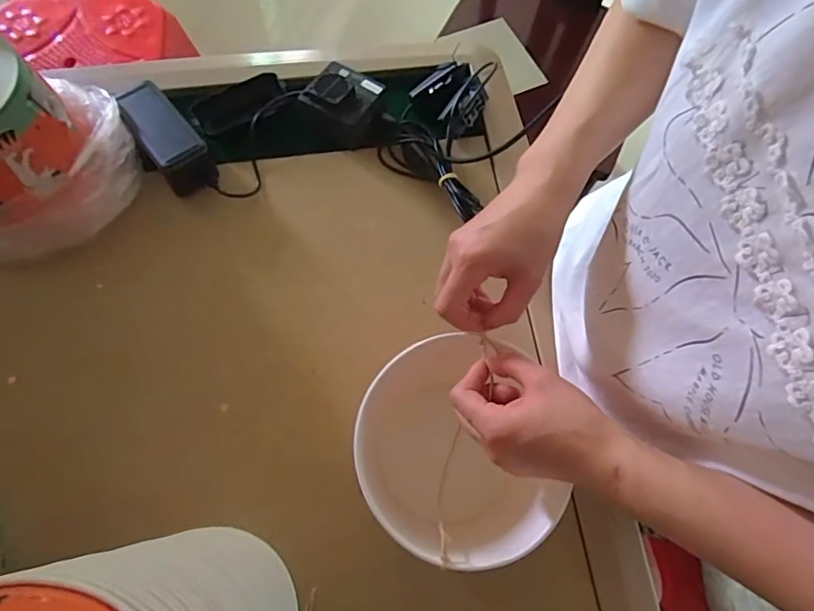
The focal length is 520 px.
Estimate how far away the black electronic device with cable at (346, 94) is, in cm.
58.3
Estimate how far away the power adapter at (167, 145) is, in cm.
56.6
